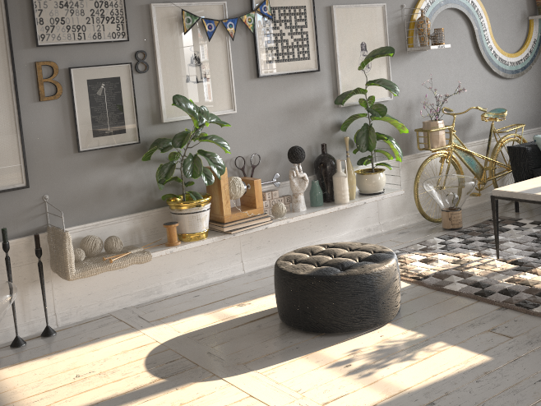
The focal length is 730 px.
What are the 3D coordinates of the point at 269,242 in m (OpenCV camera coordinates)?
(-0.01, 0.29, 5.47)

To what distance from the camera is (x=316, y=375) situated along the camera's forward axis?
3.58 m

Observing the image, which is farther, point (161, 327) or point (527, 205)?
point (527, 205)

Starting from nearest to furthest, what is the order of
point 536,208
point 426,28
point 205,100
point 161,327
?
point 161,327 → point 205,100 → point 426,28 → point 536,208

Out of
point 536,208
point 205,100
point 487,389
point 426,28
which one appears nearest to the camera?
point 487,389

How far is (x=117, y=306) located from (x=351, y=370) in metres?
1.84

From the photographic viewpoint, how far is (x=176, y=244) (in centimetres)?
470

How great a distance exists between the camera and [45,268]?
178 inches

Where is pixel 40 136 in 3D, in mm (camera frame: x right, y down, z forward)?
(-1388, -406, 4397)

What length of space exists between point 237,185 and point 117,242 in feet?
2.88

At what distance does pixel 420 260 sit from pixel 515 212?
1657mm

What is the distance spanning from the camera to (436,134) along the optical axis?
6054 millimetres

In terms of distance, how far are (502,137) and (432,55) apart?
1.06 metres

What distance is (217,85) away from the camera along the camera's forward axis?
16.5ft

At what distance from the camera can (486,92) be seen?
6.76 metres

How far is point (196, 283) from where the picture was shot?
16.8 feet

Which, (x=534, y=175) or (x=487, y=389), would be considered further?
(x=534, y=175)

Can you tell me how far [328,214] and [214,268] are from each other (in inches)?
42.8

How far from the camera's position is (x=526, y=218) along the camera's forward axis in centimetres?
614

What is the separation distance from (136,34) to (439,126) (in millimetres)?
2716

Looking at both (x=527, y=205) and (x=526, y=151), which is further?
(x=527, y=205)

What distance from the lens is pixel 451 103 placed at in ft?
21.3

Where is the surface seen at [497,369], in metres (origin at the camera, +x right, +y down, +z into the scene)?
(1.05, 0.77, 3.46)
